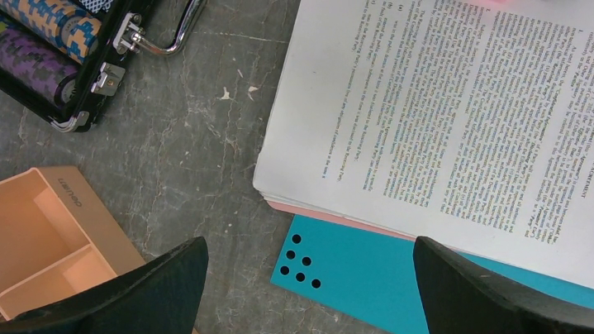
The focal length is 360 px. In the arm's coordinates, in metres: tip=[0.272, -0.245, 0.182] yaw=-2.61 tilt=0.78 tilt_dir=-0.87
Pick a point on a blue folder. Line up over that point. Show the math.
Blue folder: pixel (344, 264)
Going straight down, the gripper lands at: (342, 201)
Gap right in the image ~ 0.002 m
Gap up in the image ~ -0.056 m
Image right, in the arm's axes = (cos(yaw), sin(yaw)) = (cos(-2.61), sin(-2.61)) = (-0.862, -0.507)
Image up, in the arm's axes = (-sin(yaw), cos(yaw)) = (0.507, -0.862)
Move = gap right * image right + gap up * image up = 0.002 * (-0.862, -0.507) + (-0.056) * (0.507, -0.862) = (-0.030, 0.047) m
Goal = tip + move = (0.272, -0.245) + (-0.030, 0.047) = (0.242, -0.198) m
Distance to move = sqrt((-0.030)**2 + 0.047**2) = 0.056 m
Already lined up (within 0.02 m)? 0.056 >= 0.02, so no
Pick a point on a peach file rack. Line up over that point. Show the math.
Peach file rack: pixel (45, 244)
Going straight down, the gripper lands at: (342, 201)
Gap right in the image ~ -0.282 m
Gap up in the image ~ -0.044 m
Image right, in the arm's axes = (cos(yaw), sin(yaw)) = (cos(-2.61), sin(-2.61)) = (-0.862, -0.507)
Image up, in the arm's axes = (-sin(yaw), cos(yaw)) = (0.507, -0.862)
Move = gap right * image right + gap up * image up = -0.282 * (-0.862, -0.507) + (-0.044) * (0.507, -0.862) = (0.221, 0.181) m
Goal = tip + move = (0.272, -0.245) + (0.221, 0.181) = (0.493, -0.064) m
Distance to move = sqrt(0.221**2 + 0.181**2) = 0.286 m
Already lined up (within 0.02 m)? 0.286 >= 0.02, so no
